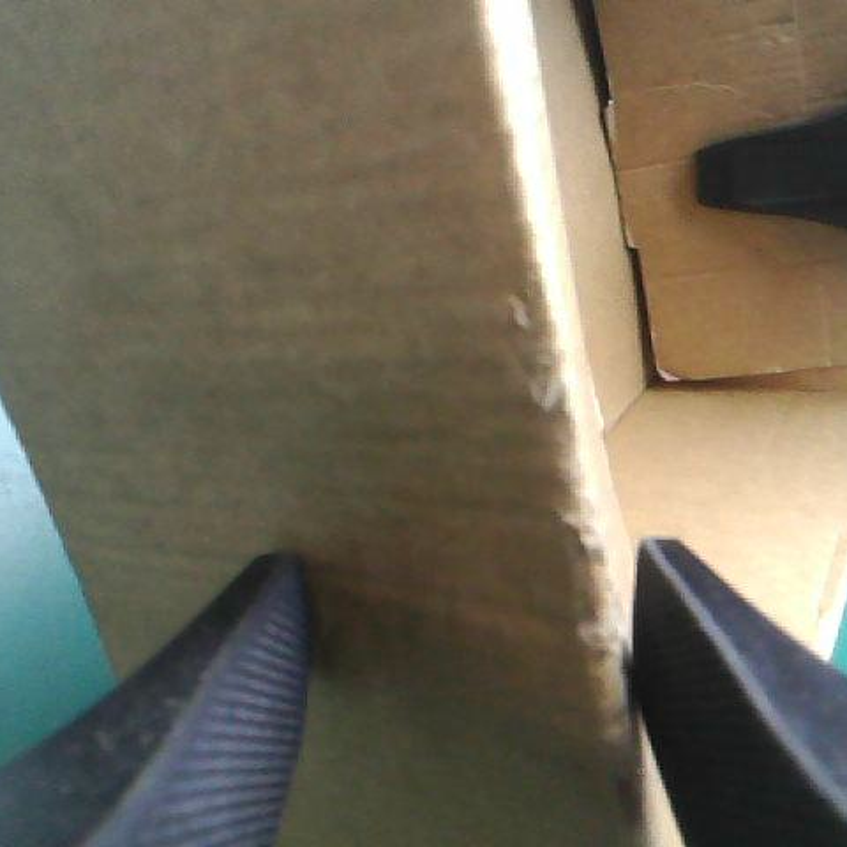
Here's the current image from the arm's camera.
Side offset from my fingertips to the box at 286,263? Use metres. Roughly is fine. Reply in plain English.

Something like 0.02 m left.

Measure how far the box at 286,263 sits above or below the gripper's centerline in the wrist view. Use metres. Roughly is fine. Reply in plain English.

Just 0.05 m up.

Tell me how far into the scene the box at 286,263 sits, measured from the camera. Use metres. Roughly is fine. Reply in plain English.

I'd estimate 0.10 m.

